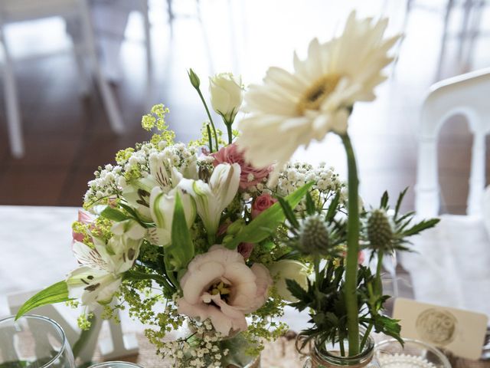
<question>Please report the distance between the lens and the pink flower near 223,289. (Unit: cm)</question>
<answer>Seen from the camera, the pink flower near 223,289 lies at a depth of 74 cm.</answer>
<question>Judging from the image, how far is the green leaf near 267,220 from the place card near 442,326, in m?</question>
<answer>A straight line from the green leaf near 267,220 to the place card near 442,326 would be 0.32 m long.</answer>
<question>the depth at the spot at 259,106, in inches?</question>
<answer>From the viewpoint of this photo, the spot at 259,106 is 25 in away.</answer>
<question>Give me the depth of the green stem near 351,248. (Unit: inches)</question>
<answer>The green stem near 351,248 is at a depth of 26 in.</answer>
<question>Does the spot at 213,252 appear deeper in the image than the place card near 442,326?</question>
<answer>no</answer>
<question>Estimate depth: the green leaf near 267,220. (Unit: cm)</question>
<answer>Along the camera's viewing axis, the green leaf near 267,220 is 74 cm out.</answer>
